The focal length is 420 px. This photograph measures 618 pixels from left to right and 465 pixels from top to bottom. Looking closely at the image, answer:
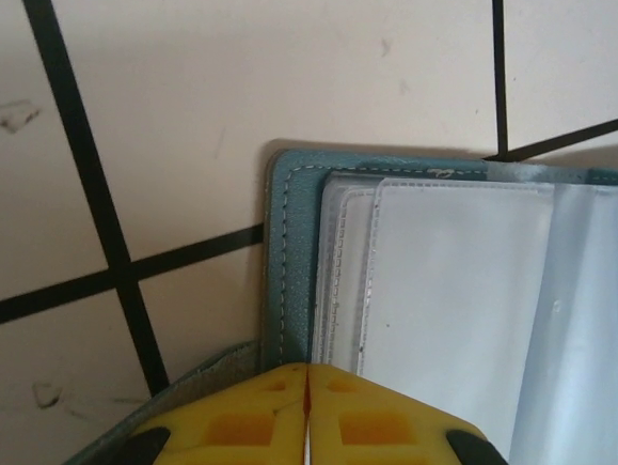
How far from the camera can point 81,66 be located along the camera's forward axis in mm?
67

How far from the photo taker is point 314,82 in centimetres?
8.6

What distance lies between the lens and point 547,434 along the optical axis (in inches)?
5.28

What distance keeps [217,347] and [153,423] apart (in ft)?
0.080

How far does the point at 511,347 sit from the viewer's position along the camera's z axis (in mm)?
119

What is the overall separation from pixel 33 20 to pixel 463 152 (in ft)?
0.310

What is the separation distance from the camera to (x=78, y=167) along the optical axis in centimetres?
7.0

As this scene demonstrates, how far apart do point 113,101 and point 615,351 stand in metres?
0.163

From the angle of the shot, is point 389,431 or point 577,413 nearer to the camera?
point 389,431

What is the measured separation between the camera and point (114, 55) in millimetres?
69

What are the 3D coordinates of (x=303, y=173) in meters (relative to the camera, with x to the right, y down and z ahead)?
(-0.001, -0.012, 0.086)

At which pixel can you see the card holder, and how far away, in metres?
(287, 260), 0.087 metres

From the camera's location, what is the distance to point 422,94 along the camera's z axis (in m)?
0.099

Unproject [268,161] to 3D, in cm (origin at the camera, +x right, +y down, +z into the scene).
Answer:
(-0.8, -1.4, 8.5)

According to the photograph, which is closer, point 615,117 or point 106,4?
point 106,4

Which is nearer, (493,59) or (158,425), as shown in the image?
(158,425)

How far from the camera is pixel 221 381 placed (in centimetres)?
8.8

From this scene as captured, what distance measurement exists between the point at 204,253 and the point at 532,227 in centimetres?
8.6
